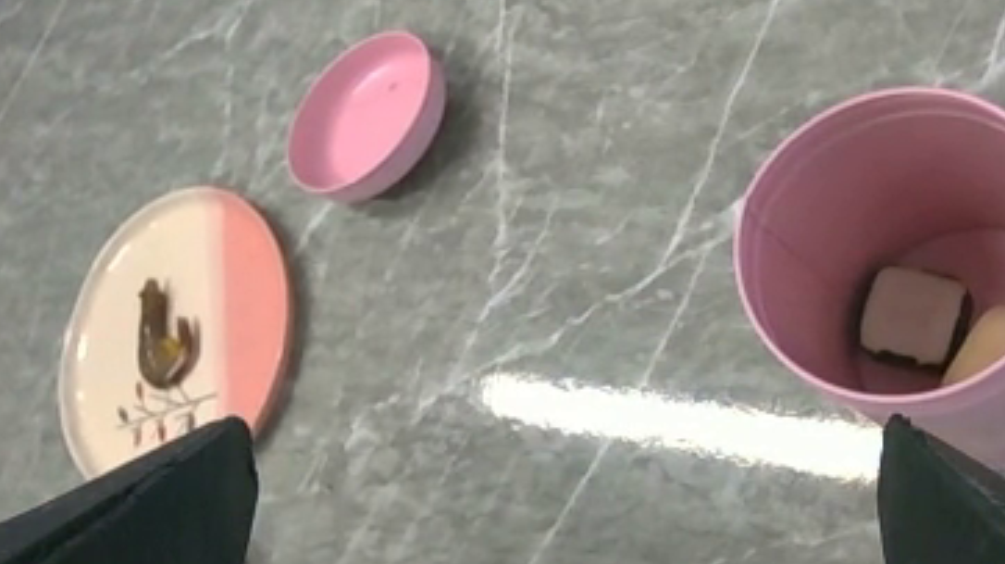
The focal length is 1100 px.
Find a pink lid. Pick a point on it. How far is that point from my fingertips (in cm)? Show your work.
Where the fingertips would meet: at (559, 446), depth ≈ 14.9 cm
Pink lid: at (370, 112), depth ≈ 68.0 cm
Ahead = object depth - fingertip depth = 68.0 - 14.9 = 53.1 cm
Right of the fingertips ≈ -13.6 cm
Down from the fingertips ≈ -14.2 cm
Straight-line distance = √(ahead² + right² + down²) = √(53.1² + (-13.6)² + (-14.2)²) = 56.6 cm
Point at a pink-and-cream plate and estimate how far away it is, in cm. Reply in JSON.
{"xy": [179, 332], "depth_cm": 70.8}
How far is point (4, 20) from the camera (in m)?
0.93
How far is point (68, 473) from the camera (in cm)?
74.5
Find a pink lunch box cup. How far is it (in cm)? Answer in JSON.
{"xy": [928, 273], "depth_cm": 45.9}
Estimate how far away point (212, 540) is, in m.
0.13
